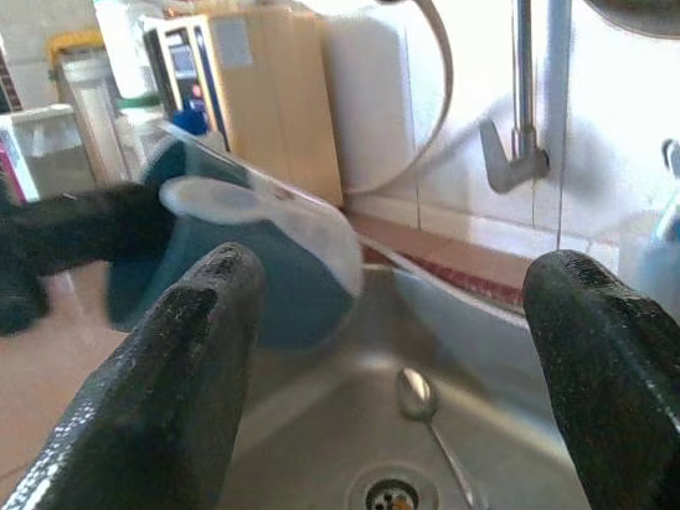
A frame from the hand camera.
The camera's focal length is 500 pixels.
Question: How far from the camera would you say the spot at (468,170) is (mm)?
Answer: That's 551 mm.

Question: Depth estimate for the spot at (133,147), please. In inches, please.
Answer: The spot at (133,147) sits about 32.3 in away.

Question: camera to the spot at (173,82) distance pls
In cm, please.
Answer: 63.8 cm or so.

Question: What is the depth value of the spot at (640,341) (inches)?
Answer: Depth: 2.6 in.

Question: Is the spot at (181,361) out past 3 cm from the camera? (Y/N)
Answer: Y.

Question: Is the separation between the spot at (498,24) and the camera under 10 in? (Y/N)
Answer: N.

